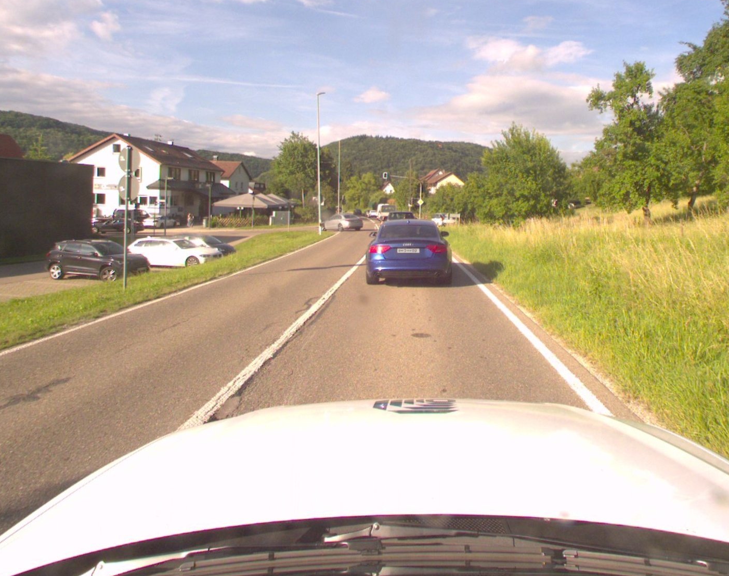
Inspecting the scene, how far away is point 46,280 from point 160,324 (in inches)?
714

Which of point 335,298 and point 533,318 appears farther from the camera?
point 335,298

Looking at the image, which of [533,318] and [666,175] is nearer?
[533,318]

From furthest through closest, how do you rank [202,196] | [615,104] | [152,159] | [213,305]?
1. [202,196]
2. [152,159]
3. [615,104]
4. [213,305]

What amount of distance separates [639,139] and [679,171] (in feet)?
8.46

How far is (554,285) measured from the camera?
8.70 m

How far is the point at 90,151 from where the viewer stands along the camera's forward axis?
58.3 m

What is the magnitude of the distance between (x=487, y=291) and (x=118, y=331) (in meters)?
6.01

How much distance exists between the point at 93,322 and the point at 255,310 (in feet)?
7.22

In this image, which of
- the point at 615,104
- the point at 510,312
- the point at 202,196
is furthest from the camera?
the point at 202,196

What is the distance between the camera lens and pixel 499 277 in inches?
425

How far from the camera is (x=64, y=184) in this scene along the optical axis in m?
33.2

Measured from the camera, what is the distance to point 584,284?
927cm

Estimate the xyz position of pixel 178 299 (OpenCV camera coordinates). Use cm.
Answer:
(-329, 14, 956)

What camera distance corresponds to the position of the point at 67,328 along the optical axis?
751cm

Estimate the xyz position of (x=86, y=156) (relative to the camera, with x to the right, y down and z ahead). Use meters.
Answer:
(-31.13, -14.92, 58.53)

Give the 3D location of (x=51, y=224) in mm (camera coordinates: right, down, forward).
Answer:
(-19219, -4084, 32986)

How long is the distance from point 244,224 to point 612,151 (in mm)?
40611

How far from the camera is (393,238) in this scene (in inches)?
389

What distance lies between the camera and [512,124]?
96.3 ft

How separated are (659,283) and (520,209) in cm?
2123

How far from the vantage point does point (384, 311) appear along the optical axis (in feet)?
25.7

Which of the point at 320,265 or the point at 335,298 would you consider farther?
the point at 320,265
